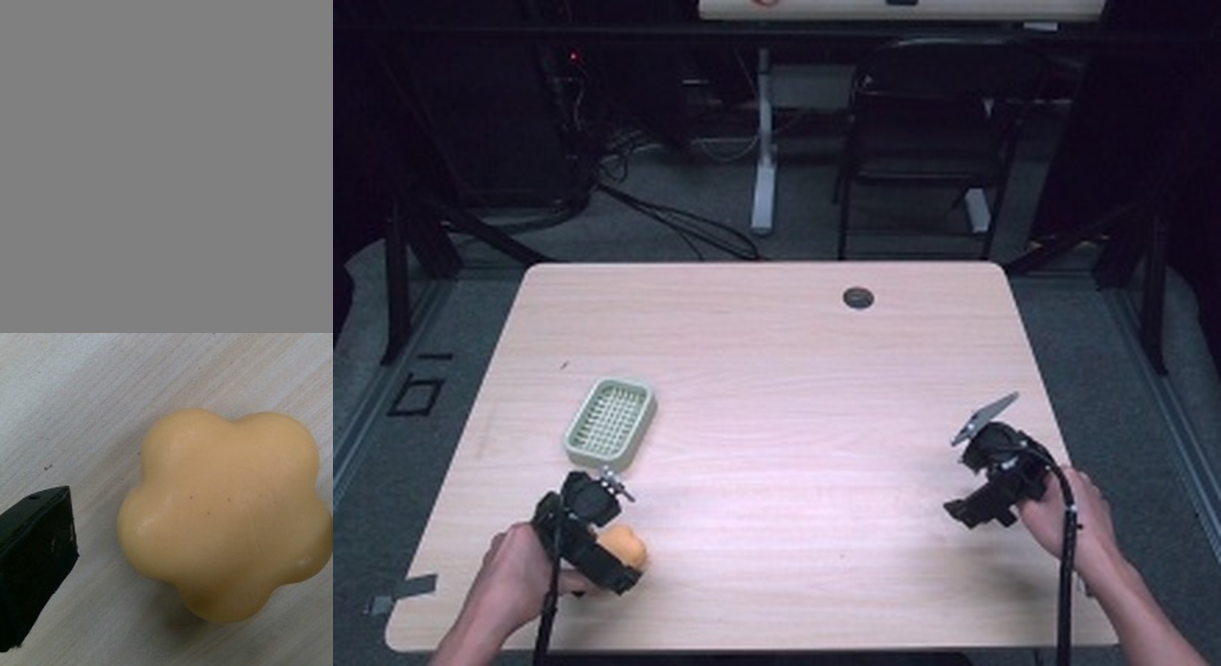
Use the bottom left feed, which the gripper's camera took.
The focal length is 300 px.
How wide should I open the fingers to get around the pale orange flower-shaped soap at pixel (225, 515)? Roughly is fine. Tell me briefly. About 6cm.
